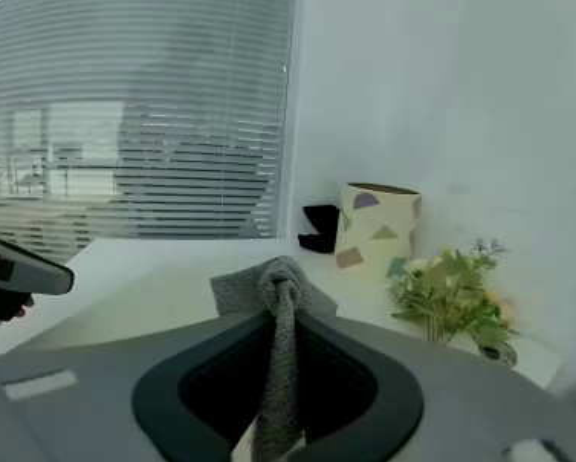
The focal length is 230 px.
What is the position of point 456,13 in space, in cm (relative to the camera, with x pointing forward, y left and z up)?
(28.7, -35.6, 43.8)

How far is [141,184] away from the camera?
1.786 ft

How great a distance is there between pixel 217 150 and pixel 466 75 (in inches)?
23.68

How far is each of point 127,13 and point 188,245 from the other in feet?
2.115

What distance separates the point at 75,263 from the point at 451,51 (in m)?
0.907

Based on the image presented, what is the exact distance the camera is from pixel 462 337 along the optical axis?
28.3cm

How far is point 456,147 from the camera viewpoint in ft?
1.266

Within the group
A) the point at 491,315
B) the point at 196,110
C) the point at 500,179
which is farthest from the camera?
the point at 196,110

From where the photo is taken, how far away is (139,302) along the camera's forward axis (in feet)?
1.103

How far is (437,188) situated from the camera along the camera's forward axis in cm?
45.0

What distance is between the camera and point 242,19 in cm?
45.8

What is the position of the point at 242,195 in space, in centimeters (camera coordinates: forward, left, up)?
(63.1, 12.9, 9.9)

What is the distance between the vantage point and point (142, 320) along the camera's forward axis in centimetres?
29.8

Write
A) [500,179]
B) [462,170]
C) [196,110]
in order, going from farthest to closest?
1. [196,110]
2. [462,170]
3. [500,179]

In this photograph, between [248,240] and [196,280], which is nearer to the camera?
[196,280]

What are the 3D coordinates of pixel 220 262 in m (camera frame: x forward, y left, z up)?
(0.499, 0.147, -0.070)

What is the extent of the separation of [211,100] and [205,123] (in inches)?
2.46

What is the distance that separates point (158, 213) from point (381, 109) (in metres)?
0.710

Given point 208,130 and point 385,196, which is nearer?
point 385,196

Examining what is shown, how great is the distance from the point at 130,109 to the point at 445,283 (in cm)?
75.9

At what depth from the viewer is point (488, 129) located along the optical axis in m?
0.311

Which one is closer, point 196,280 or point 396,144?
point 196,280

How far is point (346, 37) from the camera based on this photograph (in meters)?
0.502
